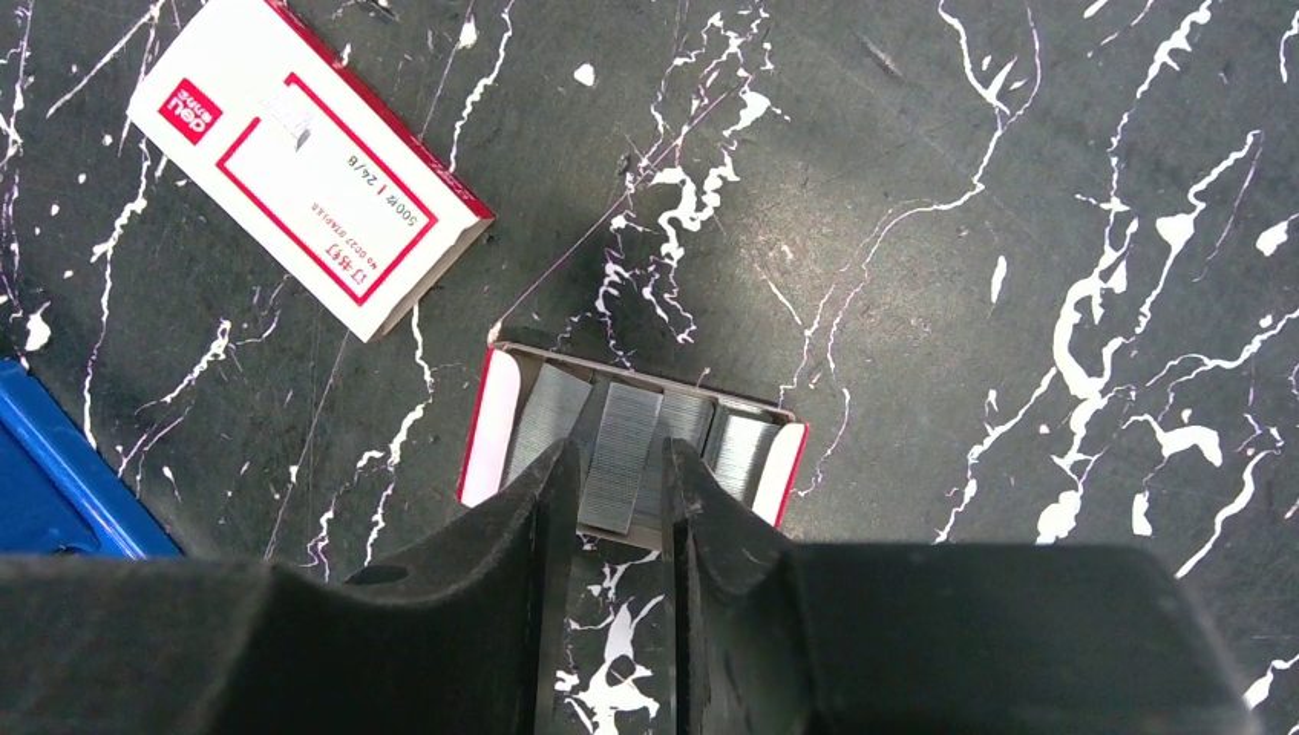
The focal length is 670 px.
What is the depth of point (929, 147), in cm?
14.4
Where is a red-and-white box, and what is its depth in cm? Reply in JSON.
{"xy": [255, 107], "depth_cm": 13.7}
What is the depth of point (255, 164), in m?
0.140
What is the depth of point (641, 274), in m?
0.152
